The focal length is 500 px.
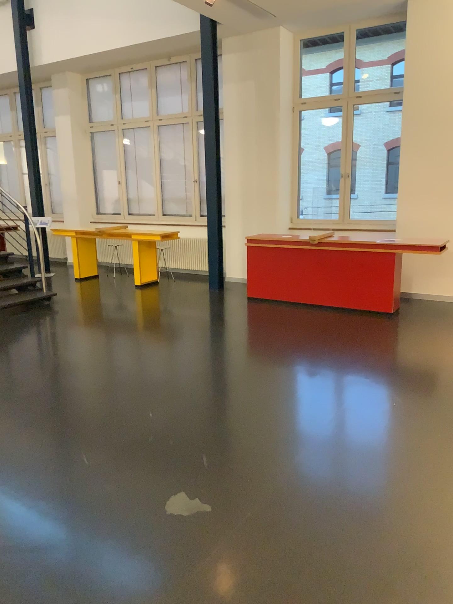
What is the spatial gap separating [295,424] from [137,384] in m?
1.40

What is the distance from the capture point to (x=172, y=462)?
9.57ft

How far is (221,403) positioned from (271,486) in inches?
43.6

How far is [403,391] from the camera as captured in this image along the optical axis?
149 inches

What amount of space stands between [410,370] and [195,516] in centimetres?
249

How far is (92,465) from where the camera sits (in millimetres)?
2895

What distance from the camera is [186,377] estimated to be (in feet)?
13.9

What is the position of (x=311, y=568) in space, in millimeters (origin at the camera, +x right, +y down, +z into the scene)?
(356, 1132, 2078)

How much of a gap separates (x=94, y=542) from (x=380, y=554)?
1.26 metres

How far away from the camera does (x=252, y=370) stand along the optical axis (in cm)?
437

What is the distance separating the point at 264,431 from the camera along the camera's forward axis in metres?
3.27

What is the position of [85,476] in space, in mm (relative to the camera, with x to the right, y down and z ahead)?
(-778, 1003, 2777)

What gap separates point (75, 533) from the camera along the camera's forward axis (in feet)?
7.61

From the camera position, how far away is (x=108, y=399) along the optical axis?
3.81 m

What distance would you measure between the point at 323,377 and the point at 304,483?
1556 millimetres

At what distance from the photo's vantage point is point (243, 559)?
7.01 ft

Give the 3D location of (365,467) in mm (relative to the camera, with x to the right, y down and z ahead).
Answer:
(784, 961, 2807)
